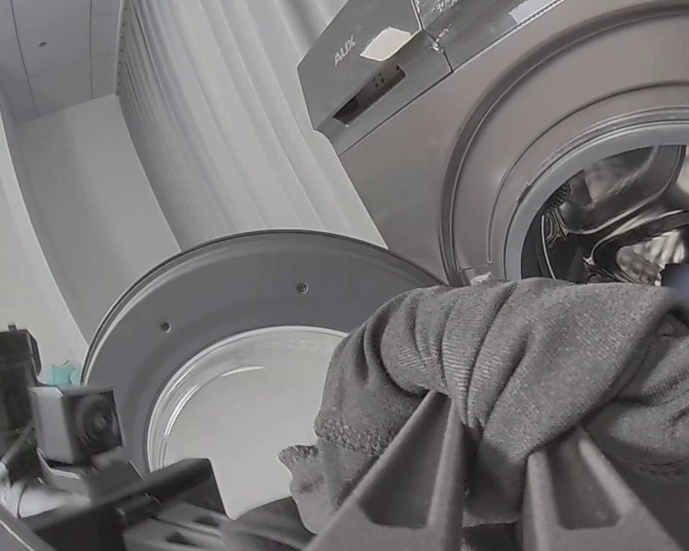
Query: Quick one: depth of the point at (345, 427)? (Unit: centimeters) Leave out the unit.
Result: 10.0
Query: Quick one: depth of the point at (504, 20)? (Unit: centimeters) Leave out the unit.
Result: 21.1
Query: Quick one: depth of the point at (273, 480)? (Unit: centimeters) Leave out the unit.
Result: 39.6
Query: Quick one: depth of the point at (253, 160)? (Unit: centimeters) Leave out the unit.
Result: 183.2
